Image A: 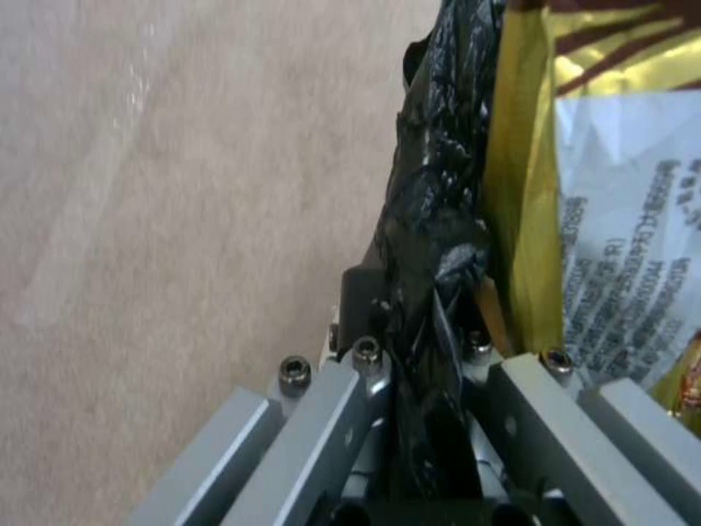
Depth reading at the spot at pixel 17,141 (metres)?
Roughly 0.459 meters

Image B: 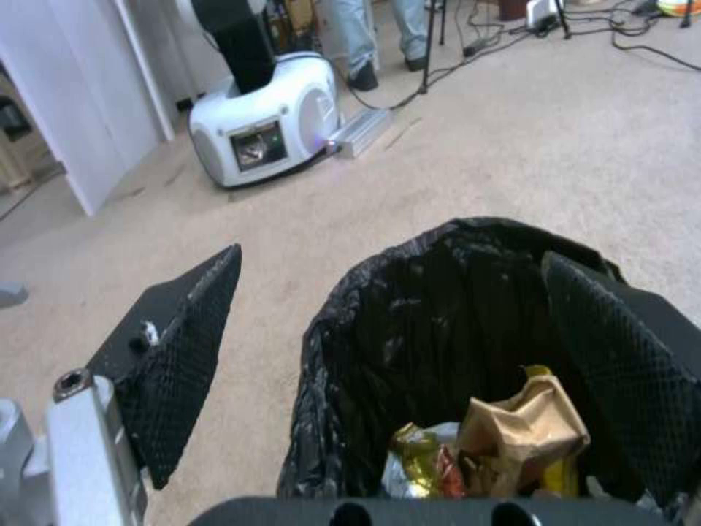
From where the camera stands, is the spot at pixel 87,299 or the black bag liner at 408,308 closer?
The black bag liner at 408,308

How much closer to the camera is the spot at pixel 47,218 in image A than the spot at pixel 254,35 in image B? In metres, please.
0.733 meters

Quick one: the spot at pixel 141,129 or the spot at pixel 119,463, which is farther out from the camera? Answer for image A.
The spot at pixel 141,129

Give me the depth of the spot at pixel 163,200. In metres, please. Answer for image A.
Roughly 0.439 meters

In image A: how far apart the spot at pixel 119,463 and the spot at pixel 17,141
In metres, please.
Roughly 0.351 meters

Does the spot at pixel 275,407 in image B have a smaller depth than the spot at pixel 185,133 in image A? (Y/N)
N

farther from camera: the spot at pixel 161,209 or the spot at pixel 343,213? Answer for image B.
The spot at pixel 161,209

